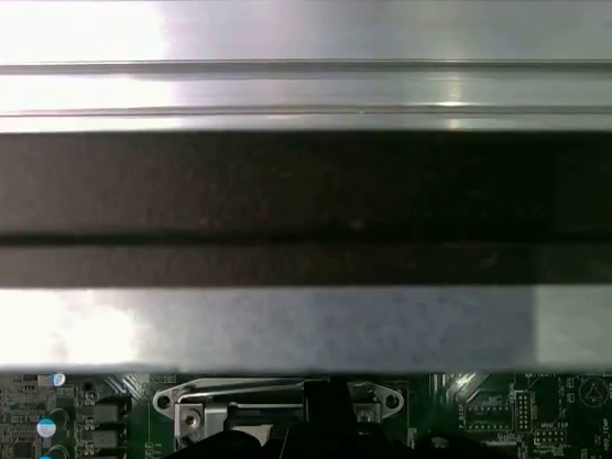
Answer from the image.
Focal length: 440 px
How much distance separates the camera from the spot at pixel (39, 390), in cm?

17.8 cm

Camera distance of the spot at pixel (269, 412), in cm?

17.6 cm

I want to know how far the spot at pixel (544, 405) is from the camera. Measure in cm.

18.2 cm

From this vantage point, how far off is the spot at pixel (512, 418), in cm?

18.1 cm

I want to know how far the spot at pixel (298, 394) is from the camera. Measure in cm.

17.8 cm

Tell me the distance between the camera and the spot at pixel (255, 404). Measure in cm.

17.7 cm

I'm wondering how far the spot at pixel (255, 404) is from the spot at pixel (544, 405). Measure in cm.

12.0 cm

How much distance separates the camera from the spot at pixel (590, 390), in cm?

18.2 cm

